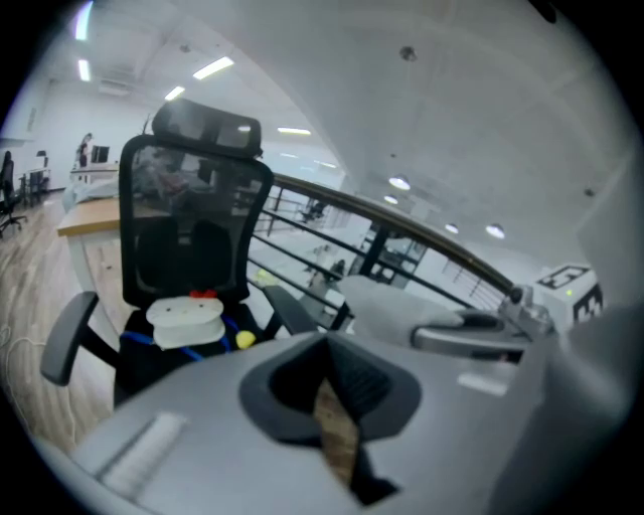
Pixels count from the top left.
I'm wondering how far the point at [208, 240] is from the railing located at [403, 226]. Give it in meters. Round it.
The railing located at [403, 226] and the point at [208, 240] sit about 0.7 metres from each other.
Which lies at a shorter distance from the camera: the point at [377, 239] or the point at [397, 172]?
Measured from the camera, the closer of the point at [377, 239] and the point at [397, 172] is the point at [377, 239].
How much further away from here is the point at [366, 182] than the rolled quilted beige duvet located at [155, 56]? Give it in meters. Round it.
I can't tell, because I don't see any rolled quilted beige duvet.
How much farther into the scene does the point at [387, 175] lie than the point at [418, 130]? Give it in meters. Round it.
The depth gap between the point at [418, 130] and the farther point at [387, 175] is 1.5 metres.
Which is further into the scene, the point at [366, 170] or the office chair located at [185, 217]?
Looking at the point at [366, 170] and the office chair located at [185, 217], the one further back is the point at [366, 170].
